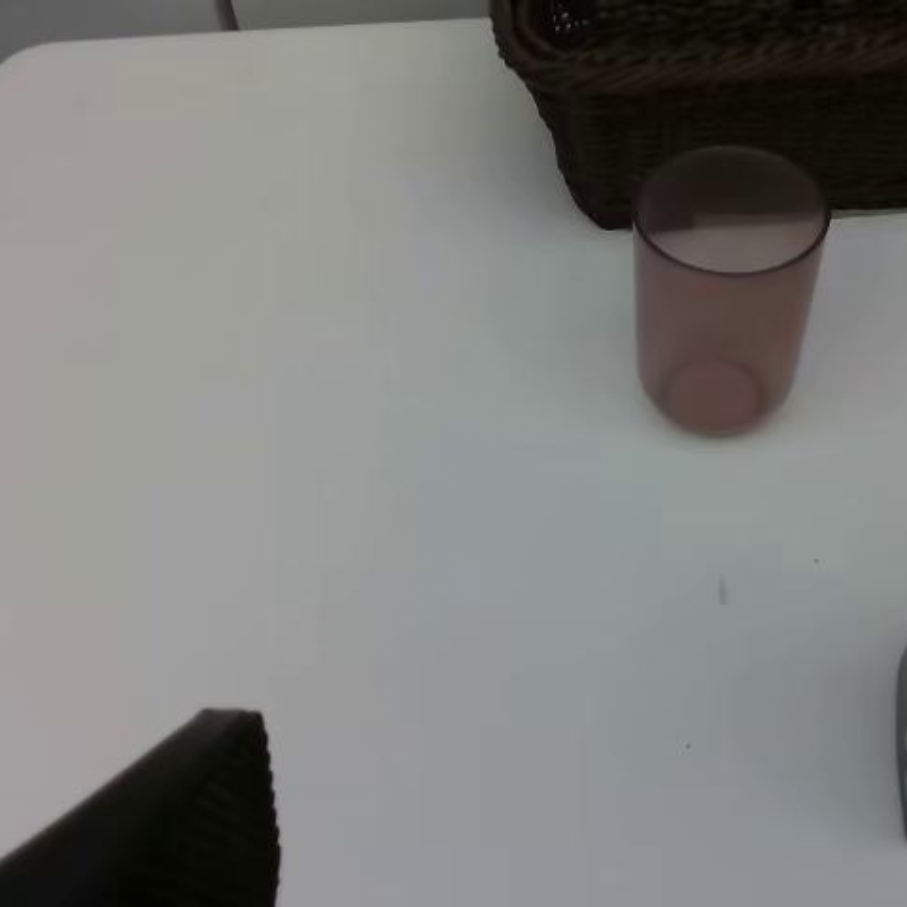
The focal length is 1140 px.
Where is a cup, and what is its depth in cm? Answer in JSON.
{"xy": [728, 305], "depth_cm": 37.5}
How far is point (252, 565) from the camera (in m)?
0.406
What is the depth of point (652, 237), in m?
0.387
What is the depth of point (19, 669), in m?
0.381
